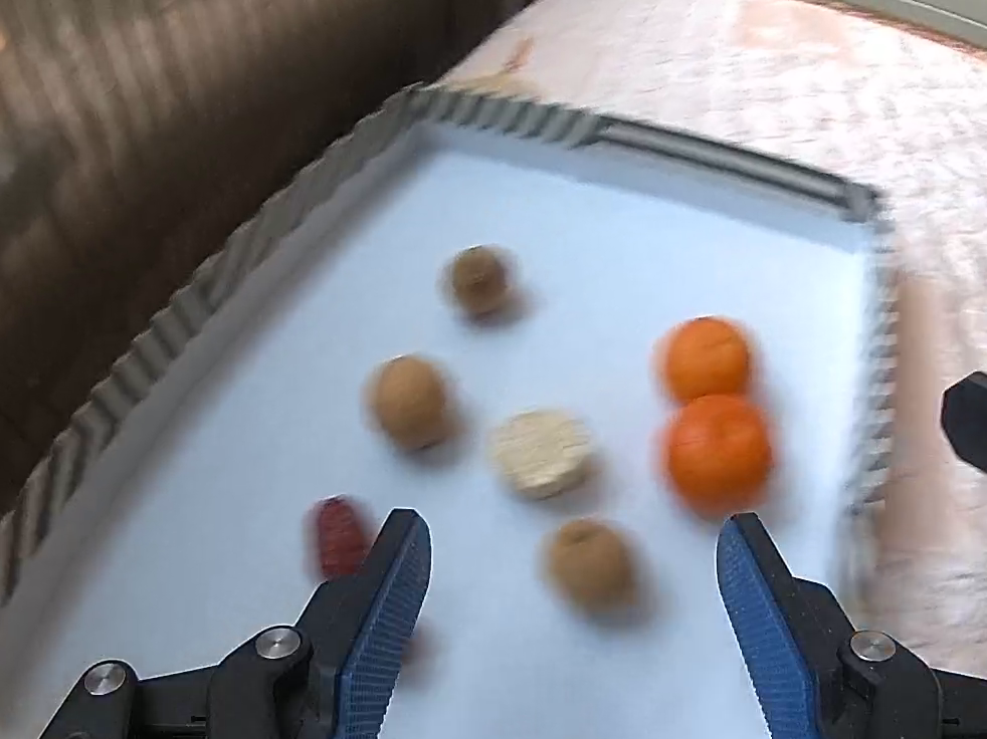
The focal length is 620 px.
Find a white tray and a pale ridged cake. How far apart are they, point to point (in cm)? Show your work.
White tray: at (540, 196), depth ≈ 26.7 cm
Pale ridged cake: at (540, 452), depth ≈ 17.0 cm
Offset across the image ≈ 10.2 cm
Depth offset = 26.7 − 17.0 = 9.7 cm
Straight-line distance = √(offset across the image² + depth offset²) = √(10.2² + 9.7²) = 14.1 cm
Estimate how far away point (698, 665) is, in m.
0.15
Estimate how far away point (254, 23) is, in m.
0.32
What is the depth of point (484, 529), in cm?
17.1
